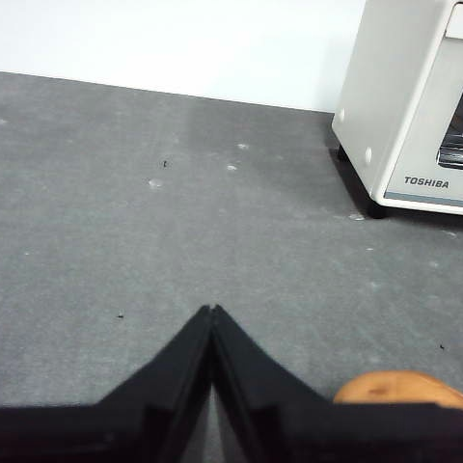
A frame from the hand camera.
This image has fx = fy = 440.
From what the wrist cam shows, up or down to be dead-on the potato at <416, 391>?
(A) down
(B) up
A
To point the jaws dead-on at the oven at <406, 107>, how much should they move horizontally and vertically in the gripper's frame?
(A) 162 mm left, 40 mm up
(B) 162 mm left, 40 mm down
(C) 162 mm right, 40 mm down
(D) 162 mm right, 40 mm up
D
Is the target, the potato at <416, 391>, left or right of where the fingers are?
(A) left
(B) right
B
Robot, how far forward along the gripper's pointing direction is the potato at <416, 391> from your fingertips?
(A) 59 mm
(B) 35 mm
A
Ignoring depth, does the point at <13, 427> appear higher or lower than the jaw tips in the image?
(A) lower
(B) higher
A
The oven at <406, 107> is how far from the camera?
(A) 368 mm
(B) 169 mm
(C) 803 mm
A
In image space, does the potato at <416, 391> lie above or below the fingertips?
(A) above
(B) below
B
